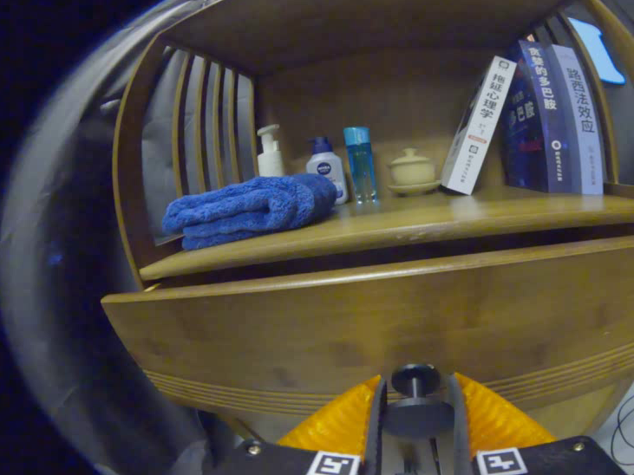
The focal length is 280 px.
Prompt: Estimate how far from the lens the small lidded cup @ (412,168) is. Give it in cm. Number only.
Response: 38.9

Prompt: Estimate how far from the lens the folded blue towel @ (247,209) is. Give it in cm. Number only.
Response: 26.6

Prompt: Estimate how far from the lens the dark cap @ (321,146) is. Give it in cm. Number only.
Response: 46.6

